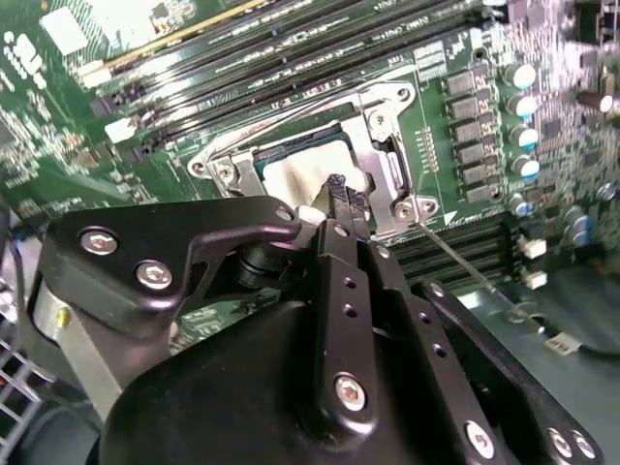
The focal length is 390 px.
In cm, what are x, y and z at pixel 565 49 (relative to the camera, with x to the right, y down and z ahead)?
(10.1, -7.1, 14.9)

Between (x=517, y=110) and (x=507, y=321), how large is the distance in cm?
10.6

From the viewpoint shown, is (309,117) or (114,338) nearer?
(114,338)

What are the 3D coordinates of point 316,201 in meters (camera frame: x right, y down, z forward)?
(0.003, -0.011, 0.153)

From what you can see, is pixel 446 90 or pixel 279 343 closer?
pixel 279 343

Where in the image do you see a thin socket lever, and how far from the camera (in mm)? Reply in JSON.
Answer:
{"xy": [465, 263], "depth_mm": 197}

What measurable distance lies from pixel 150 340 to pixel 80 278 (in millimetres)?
17

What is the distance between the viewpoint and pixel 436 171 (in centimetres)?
17.5

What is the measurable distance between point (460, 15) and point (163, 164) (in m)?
0.135

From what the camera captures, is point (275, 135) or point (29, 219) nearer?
point (275, 135)

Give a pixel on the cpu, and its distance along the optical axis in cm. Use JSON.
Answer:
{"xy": [295, 171], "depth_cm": 16.6}

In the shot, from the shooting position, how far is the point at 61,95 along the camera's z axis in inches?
6.15

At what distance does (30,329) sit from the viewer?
7.7 cm

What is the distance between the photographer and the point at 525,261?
0.185m

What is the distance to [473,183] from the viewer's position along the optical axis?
0.176 metres

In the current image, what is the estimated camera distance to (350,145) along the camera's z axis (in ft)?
0.527

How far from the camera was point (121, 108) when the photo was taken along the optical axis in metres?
0.147

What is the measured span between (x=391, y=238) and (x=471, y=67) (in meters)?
0.084

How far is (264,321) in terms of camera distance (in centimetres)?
7.8
